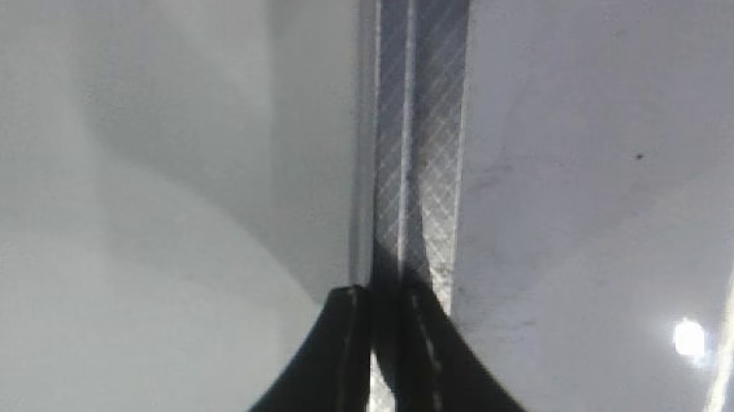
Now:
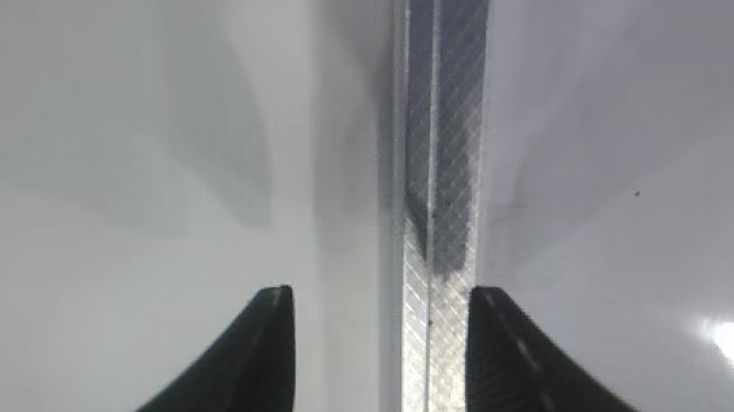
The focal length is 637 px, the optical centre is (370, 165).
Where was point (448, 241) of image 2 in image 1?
[425, 206]
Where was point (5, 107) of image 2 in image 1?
out of view
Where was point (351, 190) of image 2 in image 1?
[312, 146]
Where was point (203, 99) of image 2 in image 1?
[133, 26]
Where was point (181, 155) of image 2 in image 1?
[105, 95]
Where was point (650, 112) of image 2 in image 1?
[658, 61]
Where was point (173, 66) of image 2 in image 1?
out of view
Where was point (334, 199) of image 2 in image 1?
[292, 156]
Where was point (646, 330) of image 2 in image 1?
[641, 315]
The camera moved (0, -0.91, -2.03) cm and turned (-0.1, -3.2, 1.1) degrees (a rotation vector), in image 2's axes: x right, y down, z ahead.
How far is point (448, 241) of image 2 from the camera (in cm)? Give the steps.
Match in image 1: (425, 206)
Lens distortion: small
Without the rotation = (425, 206) rotated by (0.1, 3.2, -1.1) degrees = (462, 204)
Parallax in y = 204 − 241 = -37 px
Pixels from centre = 204 − 165 = 39 px
Depth = (focal length × move down − pixels from centre × move ahead) ÷ parallax = (637 × (-0.91) − 39 × (-2.03)) ÷ (-37) = (-579.67 − (-79.17)) ÷ (-37) = -500.5 ÷ (-37) = 13.5 cm
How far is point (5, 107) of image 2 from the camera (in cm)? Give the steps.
Match in image 1: out of view, so can't triangulate
Depth ≈ 12.3 cm
